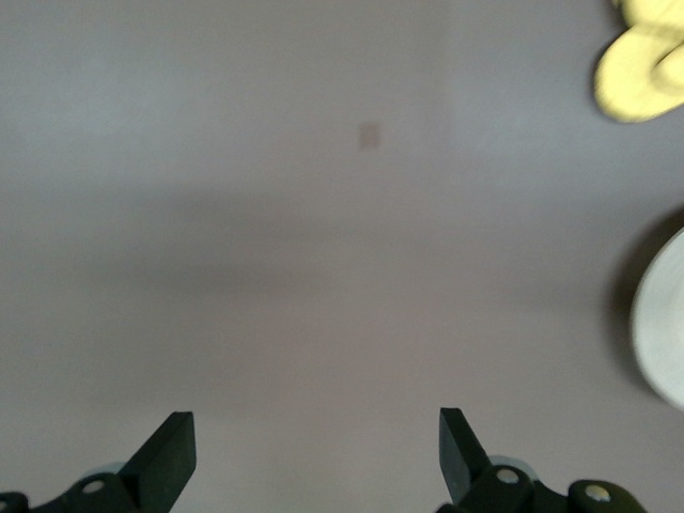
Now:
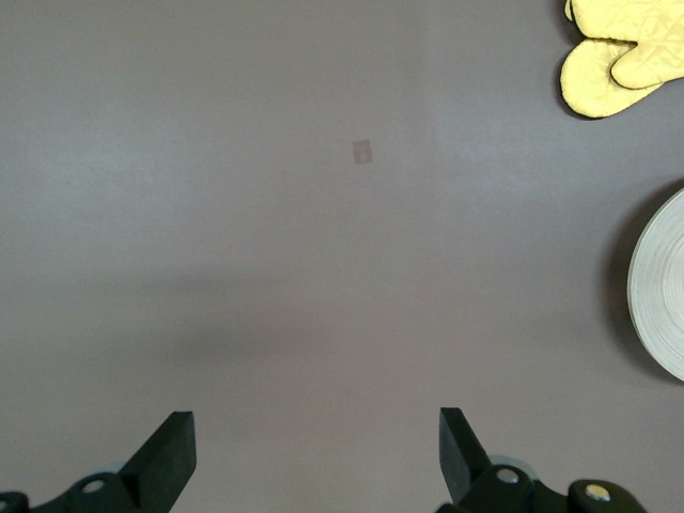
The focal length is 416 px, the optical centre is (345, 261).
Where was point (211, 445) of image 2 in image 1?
[195, 417]
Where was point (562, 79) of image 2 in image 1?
[601, 72]
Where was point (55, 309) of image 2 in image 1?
[39, 273]
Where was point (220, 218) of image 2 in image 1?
[213, 194]
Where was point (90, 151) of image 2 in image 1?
[74, 109]
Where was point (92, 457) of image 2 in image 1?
[79, 419]
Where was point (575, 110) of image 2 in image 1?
[610, 107]
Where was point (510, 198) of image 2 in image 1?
[524, 198]
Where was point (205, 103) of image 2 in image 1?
[201, 65]
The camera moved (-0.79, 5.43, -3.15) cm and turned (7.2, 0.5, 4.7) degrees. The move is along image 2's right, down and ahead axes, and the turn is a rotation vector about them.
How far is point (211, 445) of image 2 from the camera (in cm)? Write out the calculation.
Match in image 1: (195, 417)
Lens distortion: small
Without the rotation = (195, 417) rotated by (-7.2, -0.5, -4.7) degrees = (198, 494)
Disparity in y = 494 − 445 = 49 px
Pixels from centre = 494 − 261 = 233 px
Depth = (focal length × move down − pixels from centre × move ahead) / disparity = (416 × 5.43 − 233 × (-3.15)) / 49 = (2258.88 − (-733.95)) / 49 = 2992.83 / 49 = 61.1 cm
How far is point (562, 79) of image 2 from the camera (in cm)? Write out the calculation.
Match in image 1: (601, 72)
Lens distortion: small
Without the rotation = (601, 72) rotated by (-7.2, -0.5, -4.7) degrees = (570, 114)
Disparity in y = 114 − 79 = 35 px
Pixels from centre = 114 − 261 = -147 px
Depth = (focal length × move down − pixels from centre × move ahead) / disparity = (416 × 5.43 − (-147) × (-3.15)) / 35 = (2258.88 − 463.05) / 35 = 1795.83 / 35 = 51.3 cm
